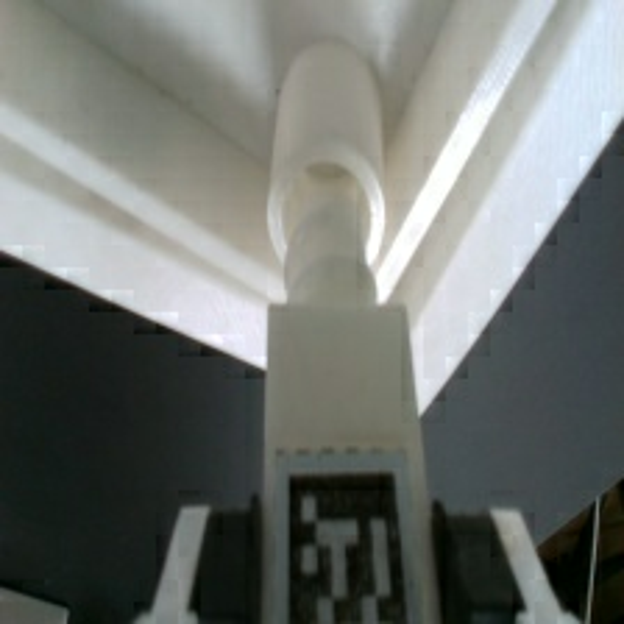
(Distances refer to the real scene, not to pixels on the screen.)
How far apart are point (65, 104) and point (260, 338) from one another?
2.61 inches

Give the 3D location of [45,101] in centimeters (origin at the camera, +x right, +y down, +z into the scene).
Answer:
(-6.9, -3.0, 11.3)

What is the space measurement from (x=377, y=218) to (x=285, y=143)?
25 millimetres

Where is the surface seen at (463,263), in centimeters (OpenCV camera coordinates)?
(4.2, -0.7, 12.7)

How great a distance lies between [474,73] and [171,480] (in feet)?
0.708

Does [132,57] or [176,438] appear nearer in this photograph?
[132,57]

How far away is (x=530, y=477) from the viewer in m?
0.237

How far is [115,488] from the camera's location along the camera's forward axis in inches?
10.41

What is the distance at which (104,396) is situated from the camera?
0.220m

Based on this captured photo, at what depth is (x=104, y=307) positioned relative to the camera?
18.9cm

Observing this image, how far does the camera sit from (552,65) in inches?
4.01

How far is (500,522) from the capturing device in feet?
0.248

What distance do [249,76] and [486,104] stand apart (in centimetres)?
6.6

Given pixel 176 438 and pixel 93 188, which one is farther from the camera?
pixel 176 438

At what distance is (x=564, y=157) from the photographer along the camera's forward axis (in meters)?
0.107

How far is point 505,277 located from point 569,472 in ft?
0.468

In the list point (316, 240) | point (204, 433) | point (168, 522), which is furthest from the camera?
point (168, 522)

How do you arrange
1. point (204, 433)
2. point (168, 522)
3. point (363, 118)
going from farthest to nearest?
1. point (168, 522)
2. point (204, 433)
3. point (363, 118)

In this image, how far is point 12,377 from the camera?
216 mm

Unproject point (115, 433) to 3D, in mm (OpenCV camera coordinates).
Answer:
(-107, 38, 235)

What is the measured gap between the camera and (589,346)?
7.33 inches

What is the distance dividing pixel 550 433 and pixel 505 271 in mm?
117
